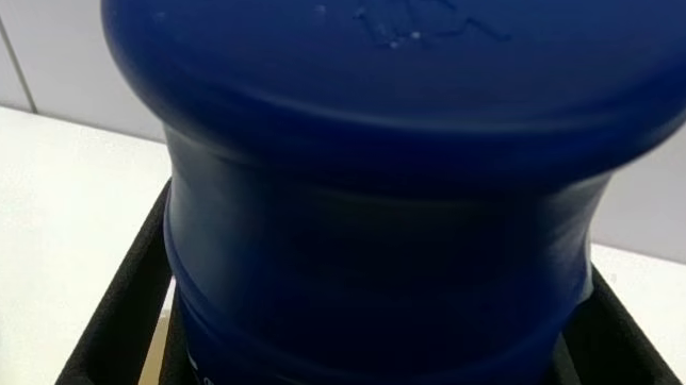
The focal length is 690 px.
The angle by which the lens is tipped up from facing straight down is 40 deg.
